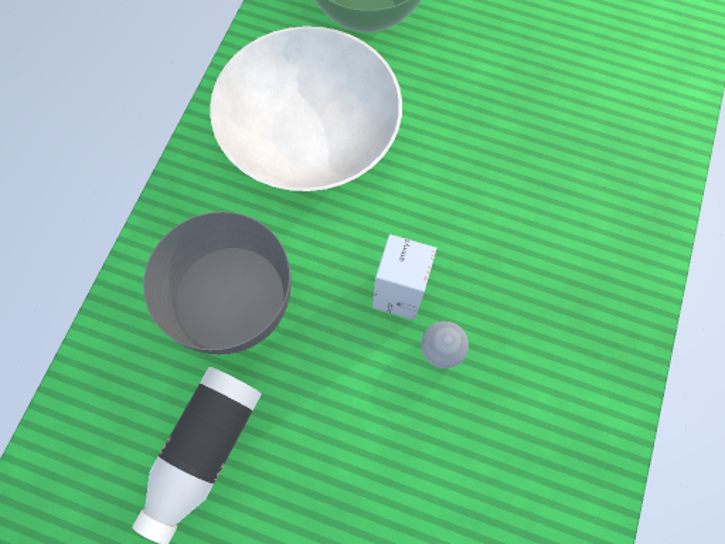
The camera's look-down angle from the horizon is 71 degrees.
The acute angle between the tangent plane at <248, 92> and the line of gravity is 44 degrees.
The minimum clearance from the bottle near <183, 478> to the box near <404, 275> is 12.1 cm.
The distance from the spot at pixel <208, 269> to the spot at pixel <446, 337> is 22.0 cm.
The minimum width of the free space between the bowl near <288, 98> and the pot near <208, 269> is 3.8 cm.
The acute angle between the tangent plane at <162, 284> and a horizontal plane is 78 degrees.
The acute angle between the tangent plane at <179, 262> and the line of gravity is 16 degrees.
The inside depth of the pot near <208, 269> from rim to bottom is 5.4 cm.
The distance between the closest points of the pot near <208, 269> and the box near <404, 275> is 6.8 cm.
